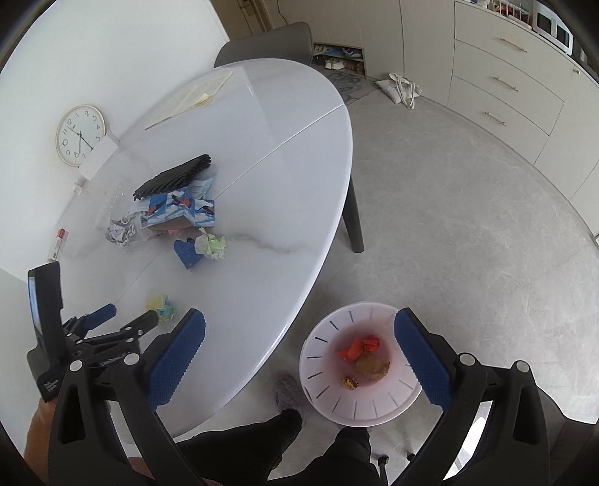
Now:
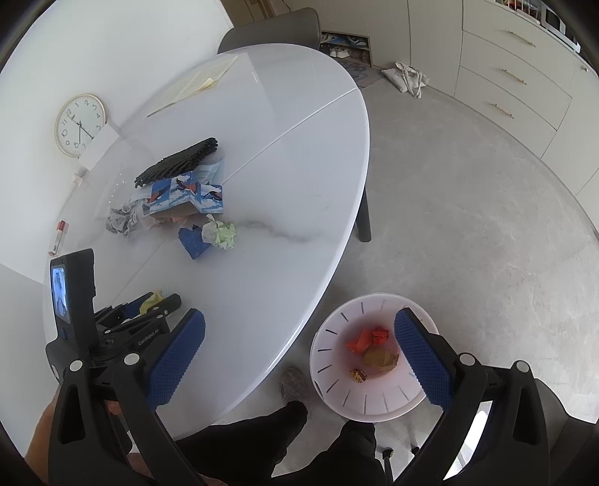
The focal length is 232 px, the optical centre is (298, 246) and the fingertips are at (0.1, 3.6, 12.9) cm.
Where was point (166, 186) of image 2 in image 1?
[162, 200]
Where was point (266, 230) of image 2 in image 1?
[254, 242]
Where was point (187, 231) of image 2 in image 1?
[181, 243]
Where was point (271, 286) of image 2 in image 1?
[256, 294]
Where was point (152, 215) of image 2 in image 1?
[149, 227]
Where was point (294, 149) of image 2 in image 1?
[282, 166]
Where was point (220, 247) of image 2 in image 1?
[212, 258]
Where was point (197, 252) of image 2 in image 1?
[190, 262]
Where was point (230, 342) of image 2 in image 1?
[220, 345]
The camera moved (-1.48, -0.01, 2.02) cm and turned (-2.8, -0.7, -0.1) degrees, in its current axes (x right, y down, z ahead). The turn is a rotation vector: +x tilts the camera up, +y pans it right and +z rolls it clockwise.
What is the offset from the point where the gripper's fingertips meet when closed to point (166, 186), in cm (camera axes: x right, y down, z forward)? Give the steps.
Same point in image 1: (162, 200)
Lens distortion: too large to triangulate
Estimated depth ~ 25.7 cm
Right of the camera ~ -17.2 cm
Down from the camera ~ -7.8 cm
From the fingertips = (right, down, depth) - fingertips = (-17.2, -7.8, 25.7) - (0.1, 3.6, 12.9) = (-17.3, -11.4, 12.8) cm
Between the fingers? no
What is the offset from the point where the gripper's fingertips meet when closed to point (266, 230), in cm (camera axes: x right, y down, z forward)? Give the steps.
Same point in image 1: (254, 242)
Lens distortion: small
With the camera's turn undone = (254, 242) rotated by (2.8, 0.7, 0.1) degrees = (257, 231)
Shift in x = 257 - 266 = -9 px, too small to triangulate
Estimated depth ~ 26.1 cm
Right of the camera = (x - centre x) * depth / focal length = (266 - 298) * 26.1 / 232 = -3.6 cm
Down from the camera = (y - centre y) * depth / focal length = (230 - 246) * 26.1 / 232 = -1.8 cm
From the fingertips = (right, down, depth) - fingertips = (-3.6, -1.8, 26.1) - (0.1, 3.6, 12.9) = (-3.7, -5.4, 13.2) cm
Between the fingers? no
